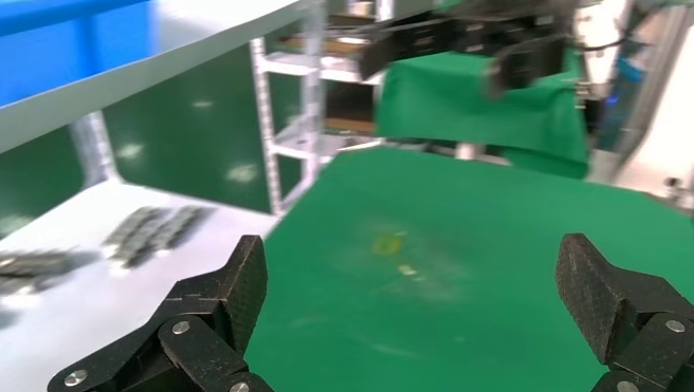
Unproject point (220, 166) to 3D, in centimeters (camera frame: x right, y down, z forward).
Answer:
(-59.5, -13.8, 224.2)

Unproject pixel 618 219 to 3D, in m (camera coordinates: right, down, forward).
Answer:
(0.429, 0.036, 0.695)

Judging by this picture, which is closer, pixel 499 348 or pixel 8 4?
pixel 8 4

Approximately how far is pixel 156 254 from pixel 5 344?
0.214 m

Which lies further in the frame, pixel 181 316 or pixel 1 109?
pixel 1 109

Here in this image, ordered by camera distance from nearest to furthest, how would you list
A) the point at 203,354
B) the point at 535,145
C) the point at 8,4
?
the point at 203,354 < the point at 8,4 < the point at 535,145

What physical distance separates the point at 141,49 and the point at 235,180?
182.1 centimetres

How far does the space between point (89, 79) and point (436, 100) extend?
100.7 cm

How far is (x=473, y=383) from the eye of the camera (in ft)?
1.449

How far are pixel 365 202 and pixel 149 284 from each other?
32.9cm

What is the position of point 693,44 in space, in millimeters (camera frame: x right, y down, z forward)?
(1117, -489, 1423)

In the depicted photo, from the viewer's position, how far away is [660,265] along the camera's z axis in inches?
23.67

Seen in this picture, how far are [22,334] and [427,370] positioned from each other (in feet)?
1.594

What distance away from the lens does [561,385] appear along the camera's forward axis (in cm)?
44.0

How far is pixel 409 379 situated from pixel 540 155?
105.6 cm

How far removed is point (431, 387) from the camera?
0.438 meters

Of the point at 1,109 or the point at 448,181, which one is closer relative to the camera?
the point at 1,109

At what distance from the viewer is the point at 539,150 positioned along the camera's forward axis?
1300mm

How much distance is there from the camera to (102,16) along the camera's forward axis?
12.28 inches

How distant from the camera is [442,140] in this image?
1263 mm

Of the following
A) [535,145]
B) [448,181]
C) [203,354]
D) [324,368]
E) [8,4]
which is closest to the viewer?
[203,354]

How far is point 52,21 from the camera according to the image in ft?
0.906

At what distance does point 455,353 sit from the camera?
473 mm
